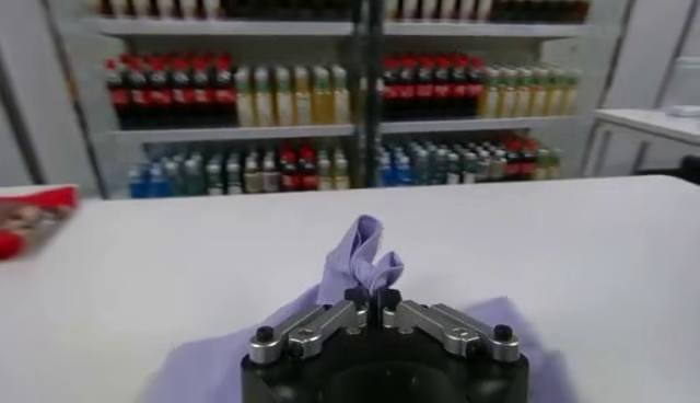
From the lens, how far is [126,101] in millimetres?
1251

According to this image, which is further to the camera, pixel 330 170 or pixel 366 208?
pixel 330 170

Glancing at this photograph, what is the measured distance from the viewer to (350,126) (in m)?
1.39

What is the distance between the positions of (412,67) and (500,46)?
1.996ft

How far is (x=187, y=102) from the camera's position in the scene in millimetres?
1281

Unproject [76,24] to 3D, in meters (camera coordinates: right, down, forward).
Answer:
(-0.855, -0.567, 1.113)

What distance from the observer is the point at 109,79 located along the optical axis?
48.16 inches

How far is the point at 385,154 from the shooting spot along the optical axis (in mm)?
1553

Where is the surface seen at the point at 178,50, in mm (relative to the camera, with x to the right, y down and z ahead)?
(-696, -633, 1454)

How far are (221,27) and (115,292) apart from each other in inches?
42.01

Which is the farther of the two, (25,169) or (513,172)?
(25,169)

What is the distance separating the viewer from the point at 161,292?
403mm

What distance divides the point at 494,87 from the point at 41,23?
2.02m

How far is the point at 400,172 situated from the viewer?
1.51 metres

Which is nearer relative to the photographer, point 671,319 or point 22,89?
point 671,319

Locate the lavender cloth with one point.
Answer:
(366, 252)

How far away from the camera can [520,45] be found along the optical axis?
67.72 inches

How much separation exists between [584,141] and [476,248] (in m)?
1.36
